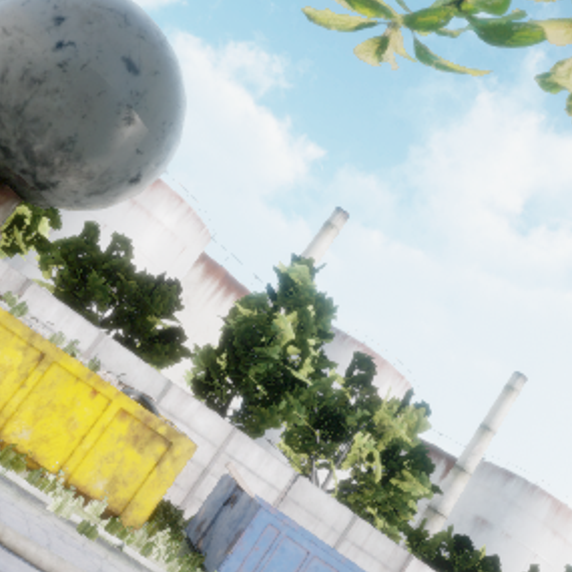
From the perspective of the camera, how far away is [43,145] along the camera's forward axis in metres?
0.83

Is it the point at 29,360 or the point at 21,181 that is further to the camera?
the point at 29,360

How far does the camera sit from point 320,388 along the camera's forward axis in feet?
90.2

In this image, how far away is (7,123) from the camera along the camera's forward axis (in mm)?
824

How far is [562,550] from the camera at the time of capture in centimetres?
6152

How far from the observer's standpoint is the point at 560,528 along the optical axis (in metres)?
61.5

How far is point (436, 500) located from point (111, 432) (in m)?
51.9

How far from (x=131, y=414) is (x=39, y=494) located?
9.27ft

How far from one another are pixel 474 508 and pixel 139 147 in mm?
69805

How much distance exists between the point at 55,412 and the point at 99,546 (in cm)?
345

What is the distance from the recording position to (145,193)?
5230 centimetres

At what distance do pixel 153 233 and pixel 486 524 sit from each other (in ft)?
140

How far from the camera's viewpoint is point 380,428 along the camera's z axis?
29.3 metres

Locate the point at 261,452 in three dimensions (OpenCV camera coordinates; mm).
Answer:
(-887, 6183, 23177)

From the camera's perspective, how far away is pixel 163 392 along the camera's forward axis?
22.3m

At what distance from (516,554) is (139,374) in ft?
171

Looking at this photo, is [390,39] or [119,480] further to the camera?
[119,480]

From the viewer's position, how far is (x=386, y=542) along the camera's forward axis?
24.2m

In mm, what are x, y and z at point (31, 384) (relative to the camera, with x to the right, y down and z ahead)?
(-5738, 2256, 14263)

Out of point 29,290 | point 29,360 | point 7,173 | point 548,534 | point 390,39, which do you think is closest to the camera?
point 7,173

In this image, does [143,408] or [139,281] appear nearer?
[143,408]

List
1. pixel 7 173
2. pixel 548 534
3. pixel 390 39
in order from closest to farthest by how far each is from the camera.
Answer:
1. pixel 7 173
2. pixel 390 39
3. pixel 548 534

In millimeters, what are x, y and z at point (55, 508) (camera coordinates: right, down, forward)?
(-4622, 4492, 12512)
